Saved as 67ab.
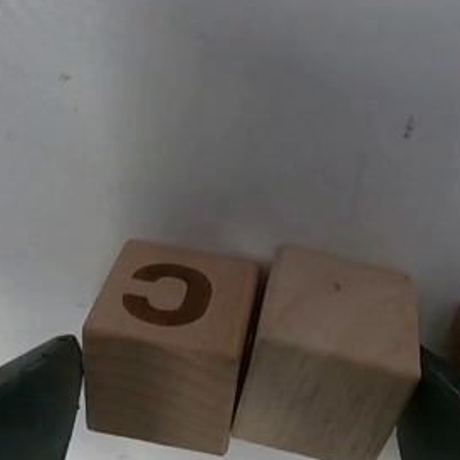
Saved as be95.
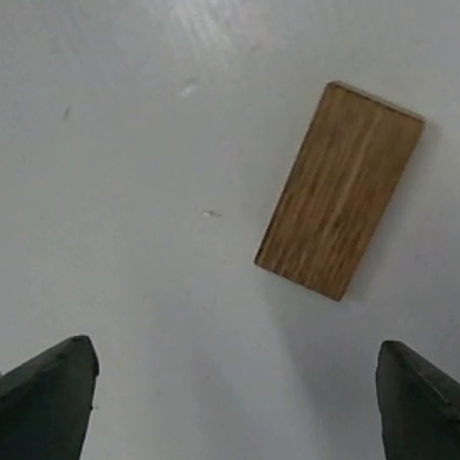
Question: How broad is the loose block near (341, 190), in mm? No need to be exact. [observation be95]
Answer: 30 mm

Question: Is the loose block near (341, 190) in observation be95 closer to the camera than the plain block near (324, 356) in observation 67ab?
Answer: Nope

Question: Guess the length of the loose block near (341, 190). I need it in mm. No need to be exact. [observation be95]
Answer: 59 mm

